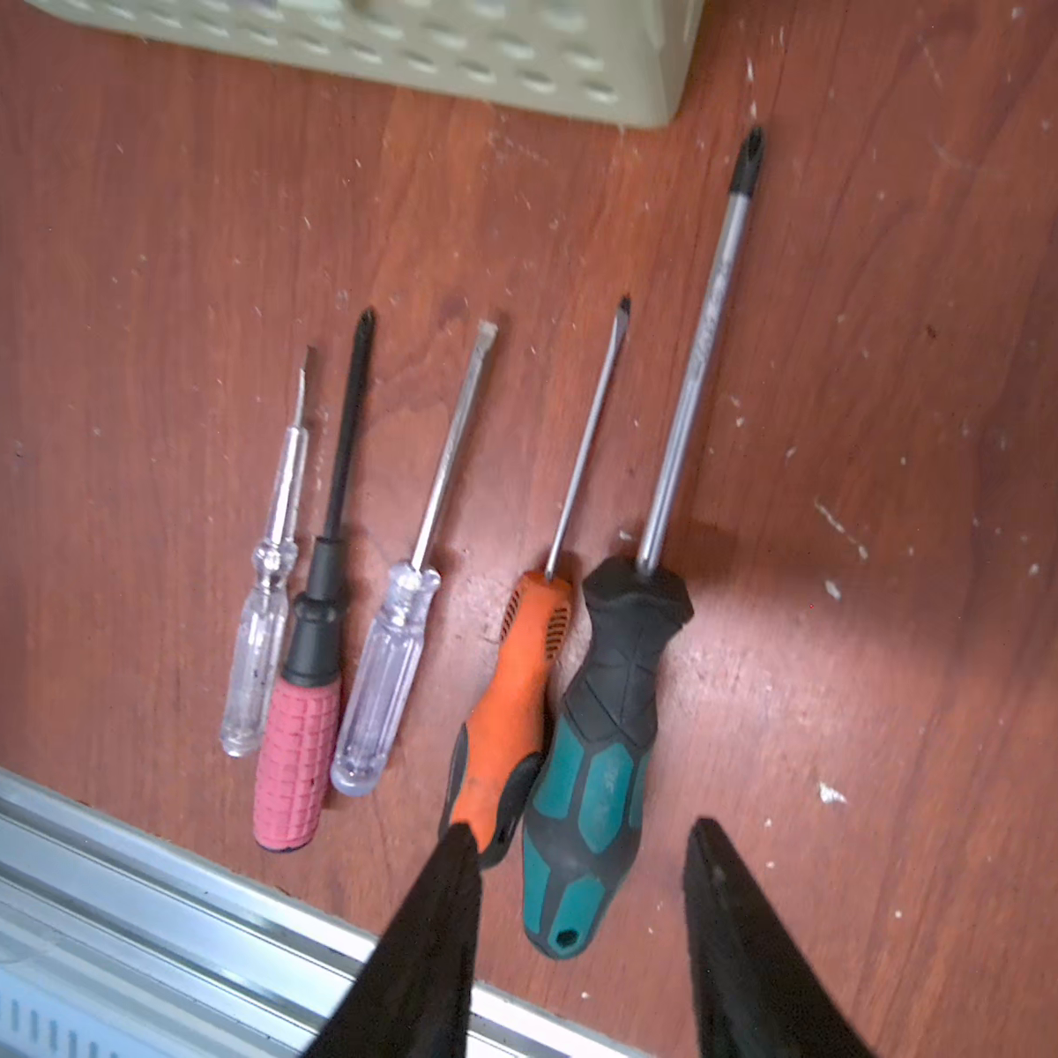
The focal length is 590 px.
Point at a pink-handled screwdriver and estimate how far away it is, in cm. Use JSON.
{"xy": [301, 725], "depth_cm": 18.5}
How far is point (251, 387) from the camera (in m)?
0.186
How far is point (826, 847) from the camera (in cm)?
17.1
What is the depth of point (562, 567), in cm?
17.3
